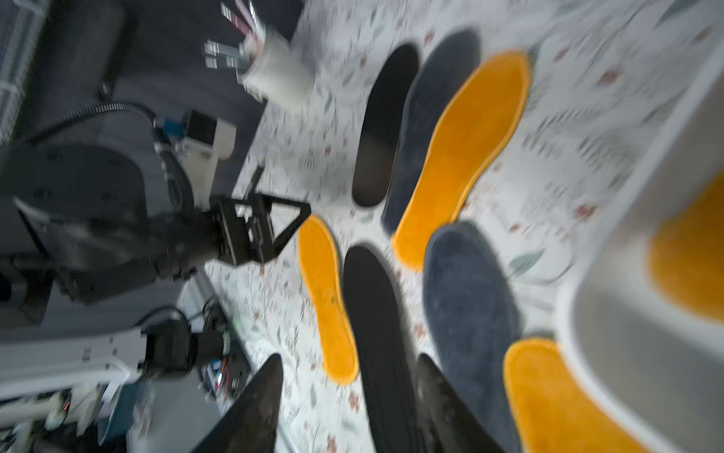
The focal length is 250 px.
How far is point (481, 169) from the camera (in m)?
0.26
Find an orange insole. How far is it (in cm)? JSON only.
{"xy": [562, 423], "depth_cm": 18.8}
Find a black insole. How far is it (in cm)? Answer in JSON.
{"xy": [383, 115], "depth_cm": 36.3}
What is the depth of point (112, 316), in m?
0.67
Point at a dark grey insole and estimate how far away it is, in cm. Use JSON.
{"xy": [453, 60], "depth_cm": 30.8}
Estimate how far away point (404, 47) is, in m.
0.37
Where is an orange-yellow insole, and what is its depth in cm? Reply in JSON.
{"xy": [476, 126], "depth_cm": 27.1}
